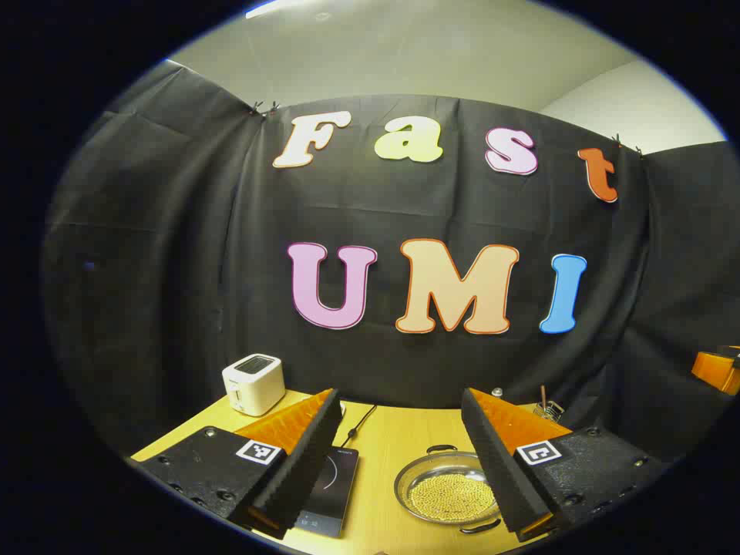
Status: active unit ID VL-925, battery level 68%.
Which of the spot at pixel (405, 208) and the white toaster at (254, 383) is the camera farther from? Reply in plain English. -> The spot at pixel (405, 208) is more distant.
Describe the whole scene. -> A gripper with two black and orange jaws reaches over a light wooden table in front of a black curtain. On the table are a white appliance that looks like a toaster, a flat black cooktop and a metal pan holding small yellow pieces. Large colourful letters on the curtain spell "Fast UMI".
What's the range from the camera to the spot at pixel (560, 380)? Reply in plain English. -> It's 0.666 m away.
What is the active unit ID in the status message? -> The active unit ID is VL-925.
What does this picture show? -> It shows a fisheye view of a gripper above a table with kitchen items, with colourful letters on a black curtain behind it.
